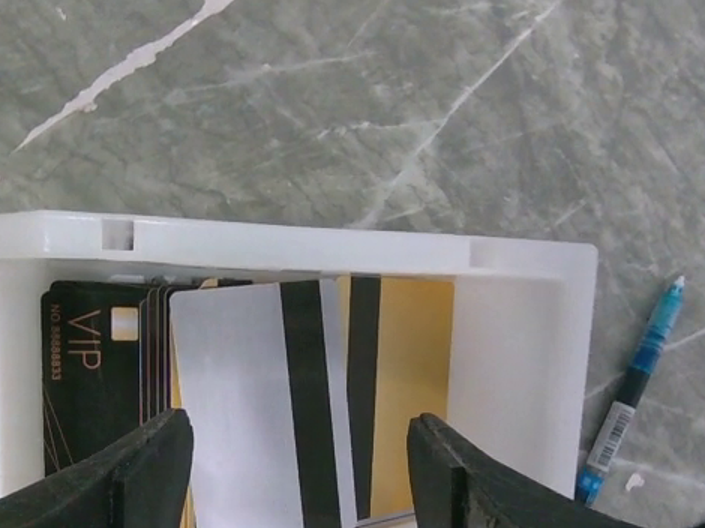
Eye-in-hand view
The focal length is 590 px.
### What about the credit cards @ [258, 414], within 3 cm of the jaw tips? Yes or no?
no

